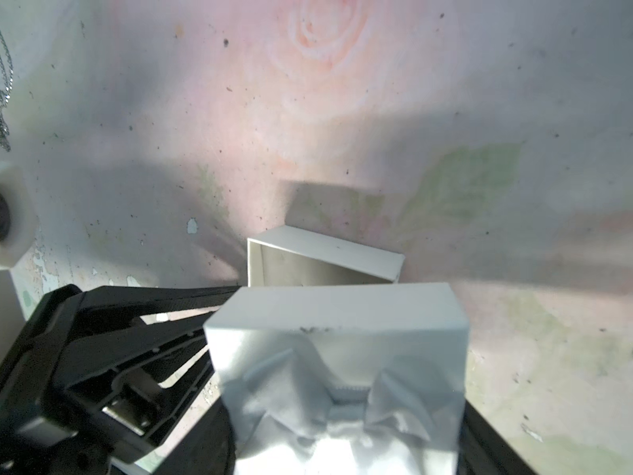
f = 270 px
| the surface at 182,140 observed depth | 7 inches |
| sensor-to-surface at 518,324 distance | 5 inches |
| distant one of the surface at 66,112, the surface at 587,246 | the surface at 66,112 |
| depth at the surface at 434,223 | 5 inches |
